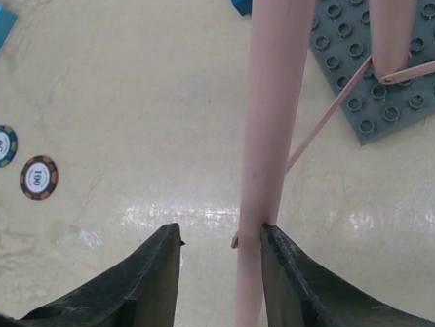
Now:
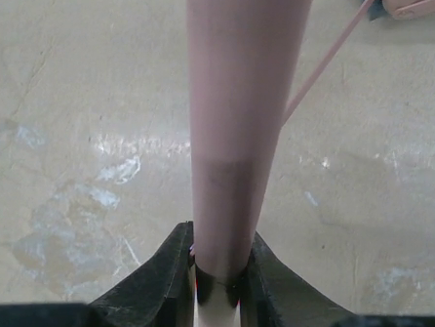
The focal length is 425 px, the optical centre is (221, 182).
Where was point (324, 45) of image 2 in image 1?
[326, 162]
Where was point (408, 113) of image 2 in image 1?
[398, 215]
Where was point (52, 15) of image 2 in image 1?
[107, 140]
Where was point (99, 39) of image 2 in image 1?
[146, 159]
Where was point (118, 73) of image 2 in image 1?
[162, 187]
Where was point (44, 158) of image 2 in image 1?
[102, 257]
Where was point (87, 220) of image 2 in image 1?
hidden
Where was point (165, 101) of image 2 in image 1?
[201, 208]
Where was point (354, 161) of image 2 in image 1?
[358, 255]
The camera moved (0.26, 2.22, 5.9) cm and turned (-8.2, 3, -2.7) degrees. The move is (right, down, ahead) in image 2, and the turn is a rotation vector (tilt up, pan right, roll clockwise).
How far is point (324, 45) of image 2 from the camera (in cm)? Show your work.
Match in image 1: (326, 162)
Lens distortion: small
Corrected for the turn = (326, 162) rotated by (8.2, -3, 2.7) degrees = (306, 105)
Shift in y = 105 - 45 = 60 px
Pixels from centre = 105 - 182 = -77 px
Depth = (focal length · move down - pixels from centre · move ahead) / shift = (425 · 2.22 - (-77) · 5.9) / 60 = (943.5 - (-454.3)) / 60 = 1397.8 / 60 = 23.3 cm
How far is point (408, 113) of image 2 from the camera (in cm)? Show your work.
Match in image 1: (398, 215)
Lens distortion: small
Corrected for the turn = (398, 215) rotated by (8.2, -3, 2.7) degrees = (372, 162)
Shift in y = 162 - 113 = 49 px
Pixels from centre = 162 - 182 = -20 px
Depth = (focal length · move down - pixels from centre · move ahead) / shift = (425 · 2.22 - (-20) · 5.9) / 49 = (943.5 - (-118)) / 49 = 1061.5 / 49 = 21.7 cm
